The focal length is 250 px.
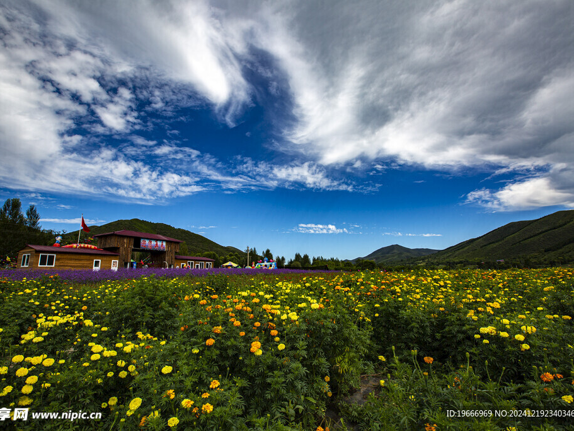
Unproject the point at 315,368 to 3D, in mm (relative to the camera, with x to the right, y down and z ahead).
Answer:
(380, 2016, 3292)

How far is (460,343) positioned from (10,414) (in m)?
5.34

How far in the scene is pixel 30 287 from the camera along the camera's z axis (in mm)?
6720

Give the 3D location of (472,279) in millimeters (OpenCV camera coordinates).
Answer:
(5661, 2004, 7638)

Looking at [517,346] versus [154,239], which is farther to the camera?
[154,239]

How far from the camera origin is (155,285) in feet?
18.6

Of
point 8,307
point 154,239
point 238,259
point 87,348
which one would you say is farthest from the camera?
point 238,259

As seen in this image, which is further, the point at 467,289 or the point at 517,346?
the point at 467,289

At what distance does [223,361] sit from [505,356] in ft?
10.9

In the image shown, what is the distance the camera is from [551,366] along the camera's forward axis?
2.43m

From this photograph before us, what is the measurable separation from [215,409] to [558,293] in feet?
21.5

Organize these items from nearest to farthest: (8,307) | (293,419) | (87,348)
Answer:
1. (293,419)
2. (87,348)
3. (8,307)

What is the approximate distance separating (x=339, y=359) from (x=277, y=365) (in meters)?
1.06

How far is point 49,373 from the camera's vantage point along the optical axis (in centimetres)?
250

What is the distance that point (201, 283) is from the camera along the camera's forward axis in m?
7.95

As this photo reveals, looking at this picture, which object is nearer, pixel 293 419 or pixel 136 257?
pixel 293 419

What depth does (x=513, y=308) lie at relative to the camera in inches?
174

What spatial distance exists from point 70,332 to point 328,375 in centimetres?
390

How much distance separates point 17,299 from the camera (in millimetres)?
5136

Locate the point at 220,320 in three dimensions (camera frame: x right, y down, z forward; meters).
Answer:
(-0.80, 1.27, 3.04)

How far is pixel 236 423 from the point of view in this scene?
204 centimetres

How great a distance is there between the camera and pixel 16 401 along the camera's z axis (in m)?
2.31

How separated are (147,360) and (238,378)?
981mm
